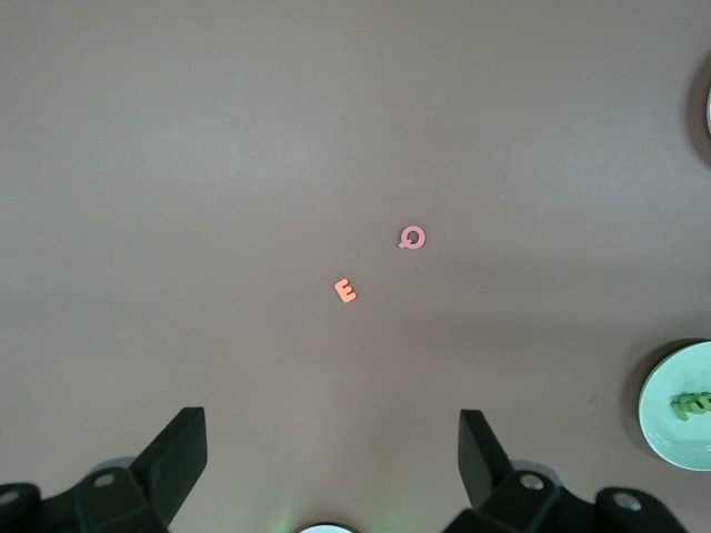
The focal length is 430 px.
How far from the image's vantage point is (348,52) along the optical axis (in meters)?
0.575

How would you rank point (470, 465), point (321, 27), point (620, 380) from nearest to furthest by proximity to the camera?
point (470, 465) < point (321, 27) < point (620, 380)

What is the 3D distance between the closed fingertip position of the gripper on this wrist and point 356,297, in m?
0.467

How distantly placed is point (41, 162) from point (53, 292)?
0.193 m

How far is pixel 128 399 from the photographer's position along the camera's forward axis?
2.216 feet

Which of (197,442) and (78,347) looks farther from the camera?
(78,347)

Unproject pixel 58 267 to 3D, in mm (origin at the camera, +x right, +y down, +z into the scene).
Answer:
(-454, -6, 644)

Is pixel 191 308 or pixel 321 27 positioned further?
pixel 191 308

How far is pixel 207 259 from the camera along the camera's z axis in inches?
24.86

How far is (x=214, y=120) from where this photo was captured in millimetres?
598

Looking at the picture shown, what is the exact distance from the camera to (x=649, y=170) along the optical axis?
22.97 inches

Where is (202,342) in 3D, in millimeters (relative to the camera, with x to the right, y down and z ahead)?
(-238, 109, 654)

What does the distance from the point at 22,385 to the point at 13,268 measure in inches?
7.49

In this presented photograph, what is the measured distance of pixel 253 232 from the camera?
622mm

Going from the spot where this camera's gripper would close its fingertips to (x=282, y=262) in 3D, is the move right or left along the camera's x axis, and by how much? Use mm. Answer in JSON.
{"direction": "left", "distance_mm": 101}

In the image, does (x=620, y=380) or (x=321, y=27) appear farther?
(x=620, y=380)

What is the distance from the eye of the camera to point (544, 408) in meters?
0.647

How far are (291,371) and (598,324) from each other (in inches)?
18.02

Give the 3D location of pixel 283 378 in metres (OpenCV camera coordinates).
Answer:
(-0.115, 0.163, 0.658)

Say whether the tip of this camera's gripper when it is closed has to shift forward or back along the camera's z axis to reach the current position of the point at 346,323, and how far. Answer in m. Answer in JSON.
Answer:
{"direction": "forward", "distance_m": 0.474}

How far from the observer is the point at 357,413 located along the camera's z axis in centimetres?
66.2

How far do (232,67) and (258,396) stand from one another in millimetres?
481

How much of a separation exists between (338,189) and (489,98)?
0.238m

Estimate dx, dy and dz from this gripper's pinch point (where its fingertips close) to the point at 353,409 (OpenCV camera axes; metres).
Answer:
(0.002, 0.150, 0.497)

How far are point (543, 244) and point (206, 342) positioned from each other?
51.7 cm

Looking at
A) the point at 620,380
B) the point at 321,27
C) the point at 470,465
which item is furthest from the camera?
the point at 620,380

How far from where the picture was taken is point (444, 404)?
0.653m
